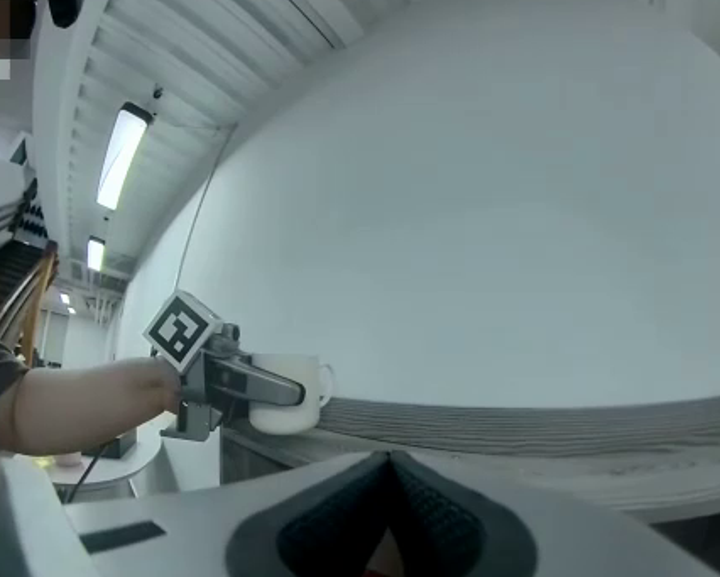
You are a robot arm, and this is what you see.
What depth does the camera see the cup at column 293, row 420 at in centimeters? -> 24.6 centimetres
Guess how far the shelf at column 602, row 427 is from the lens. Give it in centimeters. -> 17.8 centimetres
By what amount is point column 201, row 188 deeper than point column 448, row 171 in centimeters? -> 102.4 centimetres
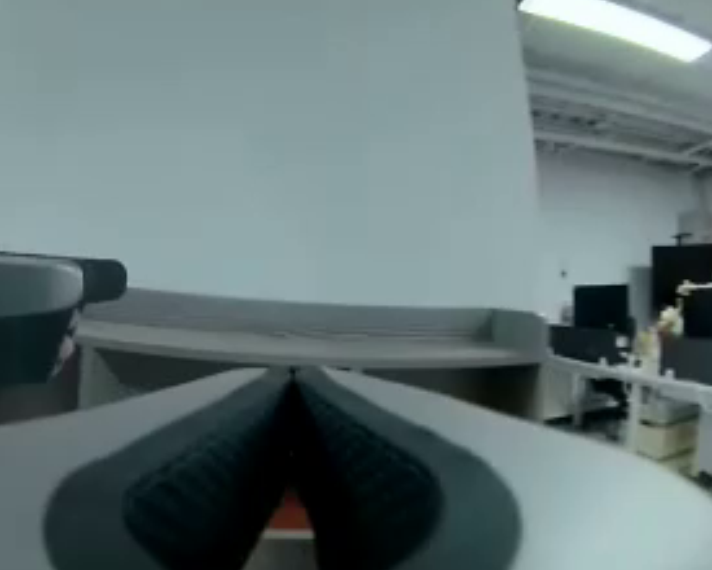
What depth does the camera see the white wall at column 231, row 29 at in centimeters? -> 56.3 centimetres
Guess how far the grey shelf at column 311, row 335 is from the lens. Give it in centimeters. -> 60.1 centimetres
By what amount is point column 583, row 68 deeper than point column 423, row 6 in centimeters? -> 174.5 centimetres
